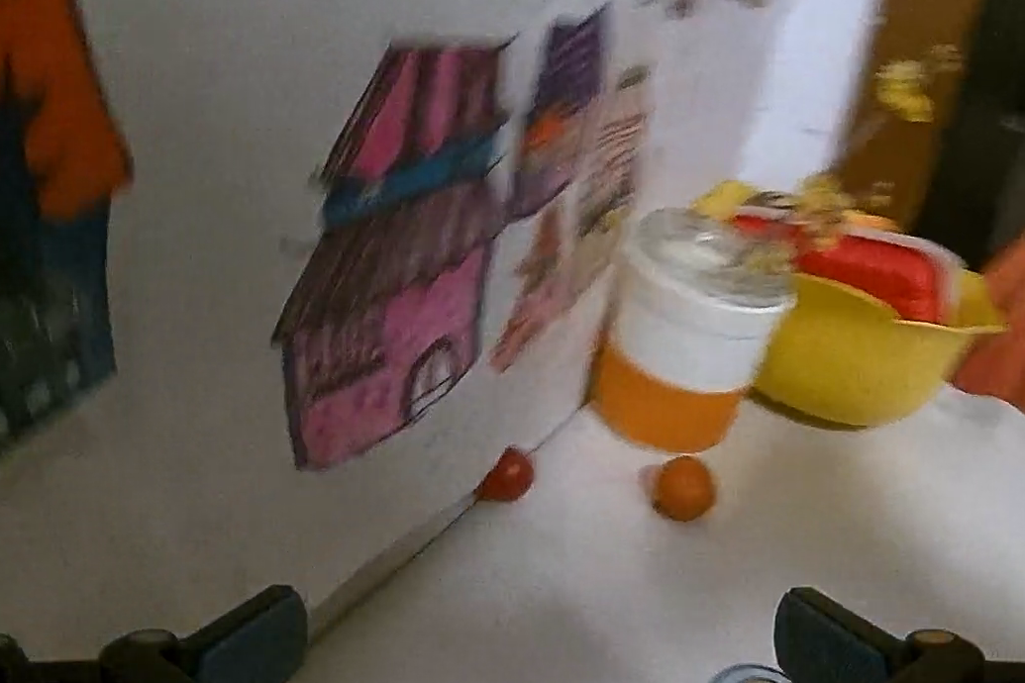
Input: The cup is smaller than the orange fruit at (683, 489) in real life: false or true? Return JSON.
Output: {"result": "false"}
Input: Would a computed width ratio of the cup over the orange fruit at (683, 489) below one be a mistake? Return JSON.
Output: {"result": "yes"}
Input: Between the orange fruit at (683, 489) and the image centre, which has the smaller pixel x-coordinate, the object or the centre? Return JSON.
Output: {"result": "the centre"}
